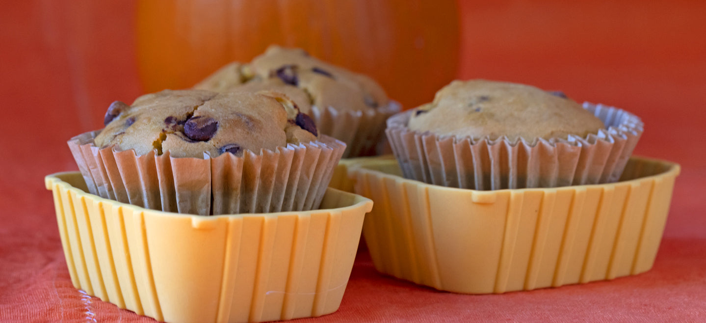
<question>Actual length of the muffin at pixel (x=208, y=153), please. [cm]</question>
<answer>6.9 cm</answer>
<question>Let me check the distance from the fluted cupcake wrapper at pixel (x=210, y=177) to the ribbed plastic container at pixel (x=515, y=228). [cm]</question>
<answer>8.8 cm</answer>
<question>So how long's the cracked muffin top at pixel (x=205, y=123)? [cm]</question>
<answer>5.4 cm</answer>
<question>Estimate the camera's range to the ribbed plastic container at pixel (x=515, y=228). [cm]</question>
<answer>31.3 cm</answer>
